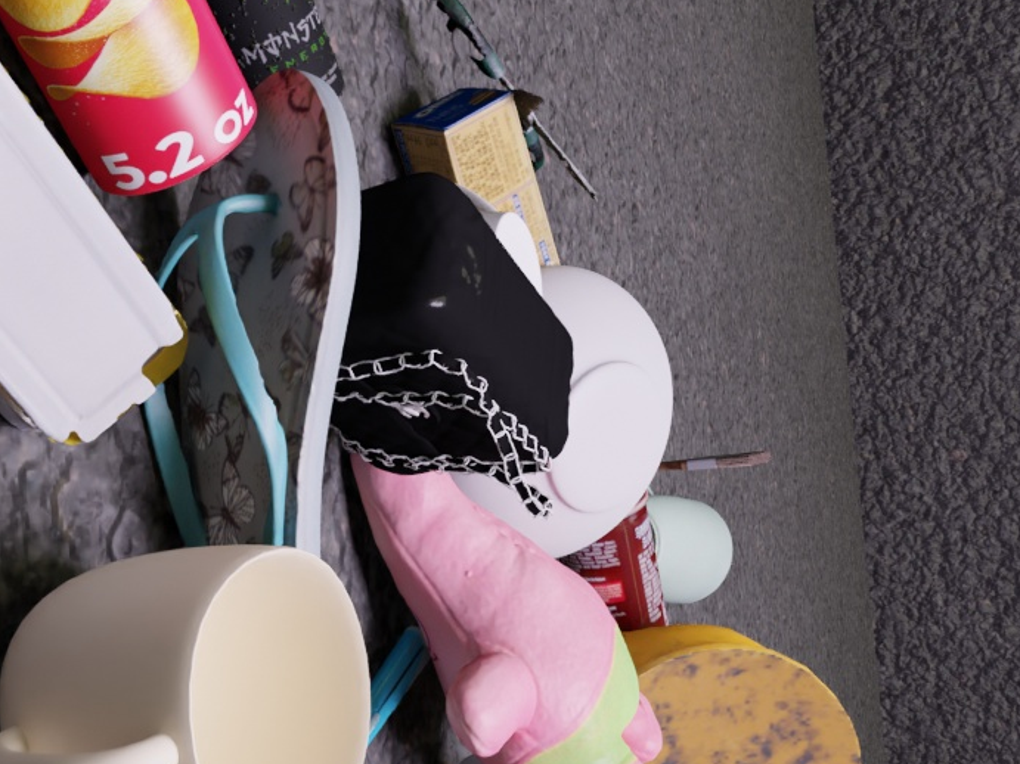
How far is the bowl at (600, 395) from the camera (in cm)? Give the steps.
Edge pixels: (631, 296), (525, 537)
True size: about 15.1 cm
Apparent size = sqrt((631 - 525)^2 + (537 - 296)^2) = 263 px
Focal length: about 1350 px
Depth = focal length * true size / apparent size = 1350 * 15.1 / 263 = 77.5 cm
